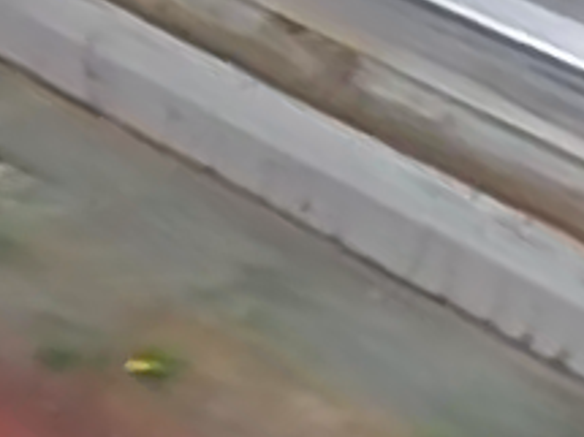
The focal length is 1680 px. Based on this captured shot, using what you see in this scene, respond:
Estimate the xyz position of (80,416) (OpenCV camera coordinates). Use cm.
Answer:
(-4.6, 4.3, 36.1)

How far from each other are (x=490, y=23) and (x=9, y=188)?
137 millimetres

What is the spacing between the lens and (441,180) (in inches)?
17.26

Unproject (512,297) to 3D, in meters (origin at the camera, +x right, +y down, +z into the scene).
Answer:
(0.057, 0.021, 0.448)

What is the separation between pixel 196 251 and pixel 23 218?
4.4 centimetres

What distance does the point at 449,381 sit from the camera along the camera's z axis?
15.23 inches

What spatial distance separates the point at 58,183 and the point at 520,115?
12.3 cm

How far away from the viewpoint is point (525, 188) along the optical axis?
0.438 metres

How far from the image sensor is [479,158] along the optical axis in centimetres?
44.4

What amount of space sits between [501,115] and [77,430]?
15.5 cm

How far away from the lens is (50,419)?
0.360 metres

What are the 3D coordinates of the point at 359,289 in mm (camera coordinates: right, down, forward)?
(16, 17, 406)

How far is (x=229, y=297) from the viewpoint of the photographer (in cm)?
39.7

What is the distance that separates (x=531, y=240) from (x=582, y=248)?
1.5 centimetres

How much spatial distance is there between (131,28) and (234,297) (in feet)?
0.392

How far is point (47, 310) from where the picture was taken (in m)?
0.390

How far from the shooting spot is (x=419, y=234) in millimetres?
456

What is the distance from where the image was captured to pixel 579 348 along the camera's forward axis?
44.3cm
